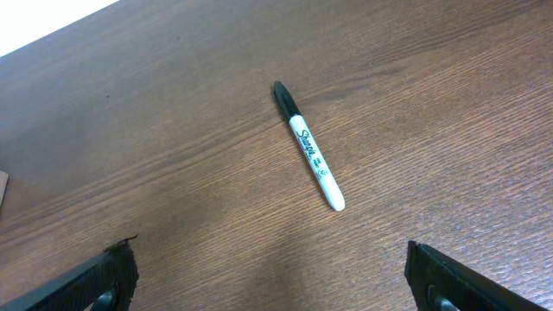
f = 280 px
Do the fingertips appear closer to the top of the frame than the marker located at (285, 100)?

no

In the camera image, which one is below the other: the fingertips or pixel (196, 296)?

pixel (196, 296)

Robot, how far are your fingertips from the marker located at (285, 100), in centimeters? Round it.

17 centimeters

